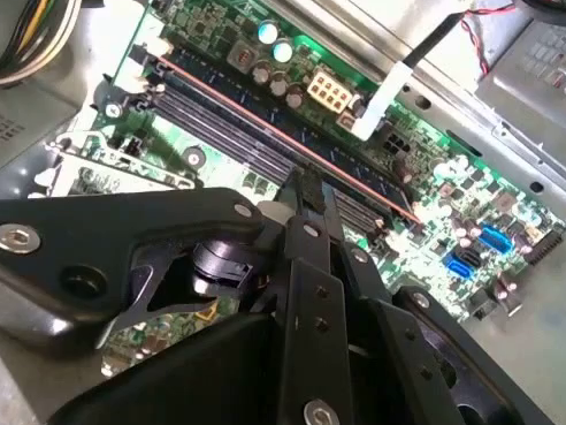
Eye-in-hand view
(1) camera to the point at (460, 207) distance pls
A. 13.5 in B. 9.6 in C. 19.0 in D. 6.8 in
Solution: B. 9.6 in
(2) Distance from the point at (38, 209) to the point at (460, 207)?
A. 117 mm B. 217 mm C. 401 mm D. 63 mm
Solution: B. 217 mm
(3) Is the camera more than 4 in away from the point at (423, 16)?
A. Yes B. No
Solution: A. Yes
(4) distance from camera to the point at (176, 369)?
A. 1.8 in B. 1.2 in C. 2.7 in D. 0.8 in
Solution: C. 2.7 in
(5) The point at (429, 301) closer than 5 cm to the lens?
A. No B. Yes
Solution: A. No
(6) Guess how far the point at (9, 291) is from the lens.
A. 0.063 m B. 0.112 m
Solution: A. 0.063 m
